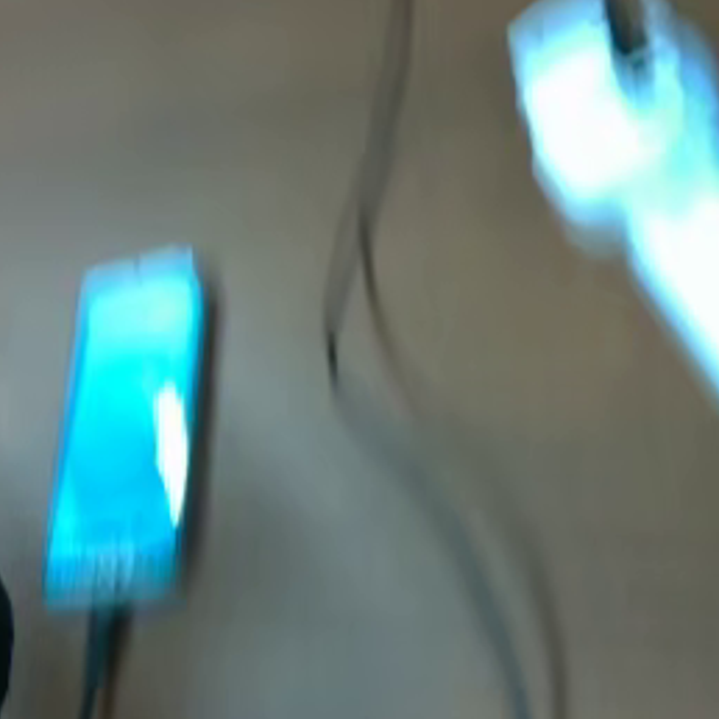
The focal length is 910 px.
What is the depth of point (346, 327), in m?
0.398
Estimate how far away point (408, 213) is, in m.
0.416
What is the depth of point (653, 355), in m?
0.346
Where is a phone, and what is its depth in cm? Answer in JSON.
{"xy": [140, 358], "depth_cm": 41.7}
